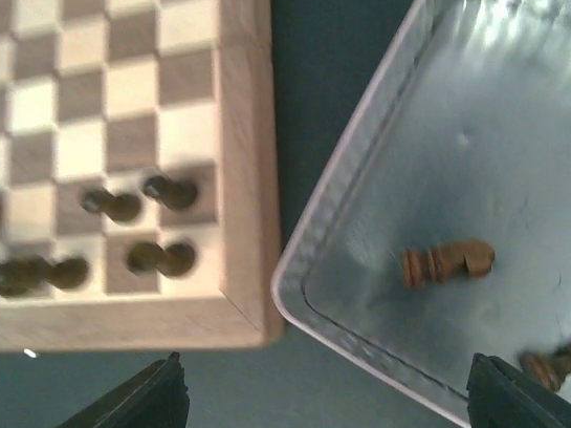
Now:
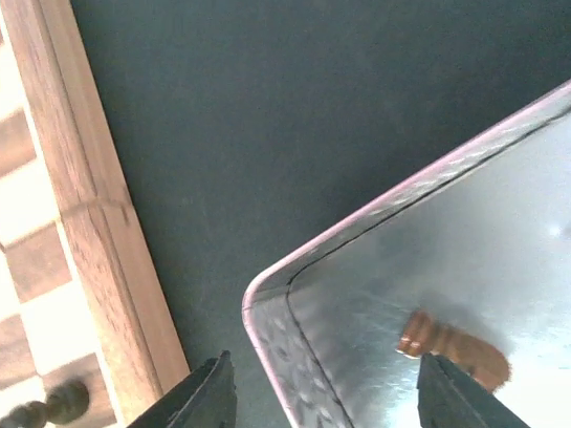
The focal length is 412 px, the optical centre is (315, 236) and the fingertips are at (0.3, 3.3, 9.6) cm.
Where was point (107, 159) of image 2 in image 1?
[266, 13]
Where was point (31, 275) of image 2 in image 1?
[177, 84]
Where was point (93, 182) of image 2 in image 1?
[257, 23]
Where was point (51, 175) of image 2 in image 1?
[222, 6]
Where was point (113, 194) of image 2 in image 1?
[264, 43]
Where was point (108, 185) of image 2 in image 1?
[263, 33]
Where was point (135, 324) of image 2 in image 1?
[258, 149]
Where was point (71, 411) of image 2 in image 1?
[181, 199]
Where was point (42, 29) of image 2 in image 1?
out of view
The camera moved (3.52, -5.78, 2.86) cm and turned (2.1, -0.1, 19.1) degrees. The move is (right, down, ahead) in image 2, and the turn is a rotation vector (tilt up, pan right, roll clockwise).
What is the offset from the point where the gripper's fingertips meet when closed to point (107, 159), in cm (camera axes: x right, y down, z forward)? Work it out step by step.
In image 1: (266, 13)
Lens distortion: small
Without the rotation = (266, 13) rotated by (-2.1, 0.1, -19.1) degrees = (201, 59)
Shift in y = 59 − 159 = -100 px
Pixels from centre = 59 − 236 = -177 px
Depth = (focal length × move down − pixels from centre × move ahead) / shift = (412 × (-5.78) − (-177) × 2.86) / (-100) = (-2381.36 − (-506.22)) / (-100) = -1875.14 / (-100) = 18.8 cm
Right of the camera = (x − centre x) × depth / focal length = (107 − 315) × 18.8 / 412 = -9.5 cm
Down from the camera = (y − centre y) × depth / focal length = (159 − 236) × 18.8 / 412 = -3.5 cm
From the fingertips = (right, down, depth) − fingertips = (-9.5, -3.5, 18.8) − (0.3, 3.3, 9.6) = (-9.8, -6.8, 9.2) cm
If I closed now, would that point be between the fingertips? no
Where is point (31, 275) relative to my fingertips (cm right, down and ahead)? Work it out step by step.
In image 1: (177, 84)
Lens distortion: small
Without the rotation = (177, 84) rotated by (-2.1, 0.1, -19.1) degrees = (140, 153)
Shift in y = 153 − 275 = -122 px
Pixels from centre = 153 − 236 = -83 px
Depth = (focal length × move down − pixels from centre × move ahead) / shift = (412 × (-5.78) − (-83) × 2.86) / (-122) = (-2381.36 − (-237.38)) / (-122) = -2143.98 / (-122) = 17.6 cm
Right of the camera = (x − centre x) × depth / focal length = (31 − 315) × 17.6 / 412 = -12.1 cm
Down from the camera = (y − centre y) × depth / focal length = (275 − 236) × 17.6 / 412 = 1.7 cm
From the fingertips = (right, down, depth) − fingertips = (-12.1, 1.7, 17.6) − (0.3, 3.3, 9.6) = (-12.4, -1.6, 8.0) cm
If I closed now, would that point be between the fingertips? no
